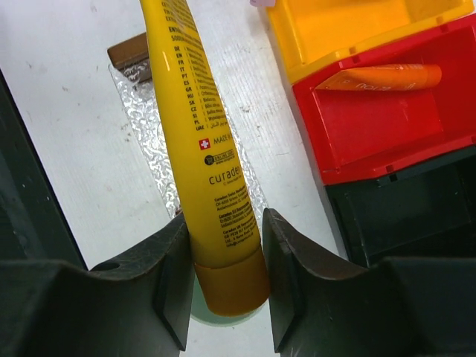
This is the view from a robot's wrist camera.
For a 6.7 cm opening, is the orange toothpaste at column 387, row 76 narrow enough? yes
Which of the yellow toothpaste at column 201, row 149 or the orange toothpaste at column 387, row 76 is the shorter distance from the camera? the yellow toothpaste
